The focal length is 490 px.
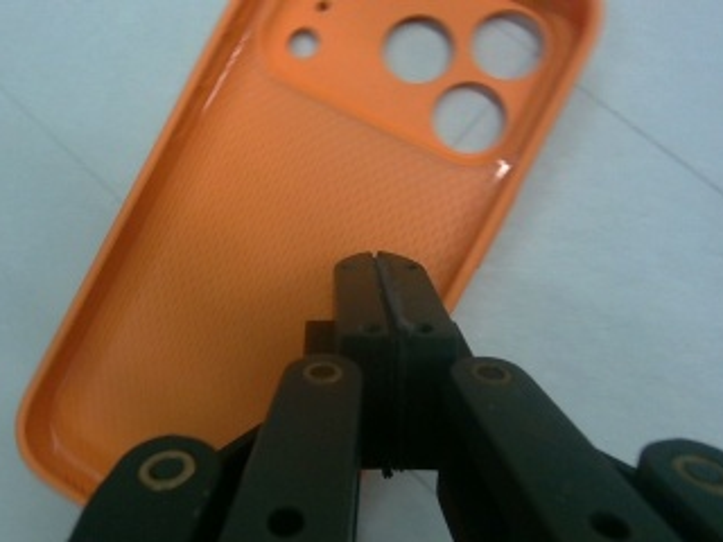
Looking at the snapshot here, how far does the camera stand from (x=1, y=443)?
0.388 ft

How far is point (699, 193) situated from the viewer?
114 mm

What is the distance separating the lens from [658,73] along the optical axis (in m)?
0.117

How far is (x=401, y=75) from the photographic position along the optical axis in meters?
0.120

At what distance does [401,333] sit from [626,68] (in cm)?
9.0

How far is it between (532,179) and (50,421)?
0.132m

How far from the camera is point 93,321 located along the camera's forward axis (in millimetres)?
119

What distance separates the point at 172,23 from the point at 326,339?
97mm

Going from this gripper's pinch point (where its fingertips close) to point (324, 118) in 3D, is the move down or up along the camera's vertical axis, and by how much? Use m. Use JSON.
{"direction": "up", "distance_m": 0.043}

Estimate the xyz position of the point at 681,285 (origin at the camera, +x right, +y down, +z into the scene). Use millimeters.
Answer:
(70, 3, 113)

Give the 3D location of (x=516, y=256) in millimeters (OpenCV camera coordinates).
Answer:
(35, -3, 115)

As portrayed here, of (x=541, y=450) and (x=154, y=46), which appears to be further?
(x=154, y=46)

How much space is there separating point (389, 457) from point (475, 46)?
9.6cm

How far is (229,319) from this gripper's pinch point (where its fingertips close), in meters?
0.034

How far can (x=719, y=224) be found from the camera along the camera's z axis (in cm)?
11.3

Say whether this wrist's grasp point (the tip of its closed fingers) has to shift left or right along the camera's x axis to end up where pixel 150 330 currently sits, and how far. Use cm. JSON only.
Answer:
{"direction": "left", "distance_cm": 5.3}

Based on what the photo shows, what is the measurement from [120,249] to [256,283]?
36 mm

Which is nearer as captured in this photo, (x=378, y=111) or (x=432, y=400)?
(x=432, y=400)

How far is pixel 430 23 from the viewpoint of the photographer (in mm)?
120

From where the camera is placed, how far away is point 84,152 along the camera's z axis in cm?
12.3

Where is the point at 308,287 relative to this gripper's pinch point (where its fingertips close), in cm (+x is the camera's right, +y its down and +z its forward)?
(-1.4, -0.2, 0.3)

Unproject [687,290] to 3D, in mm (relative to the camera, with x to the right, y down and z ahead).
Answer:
(72, 4, 113)

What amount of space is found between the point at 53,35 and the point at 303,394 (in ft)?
0.412

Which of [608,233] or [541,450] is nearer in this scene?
[541,450]

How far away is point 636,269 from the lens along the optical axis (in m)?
0.114
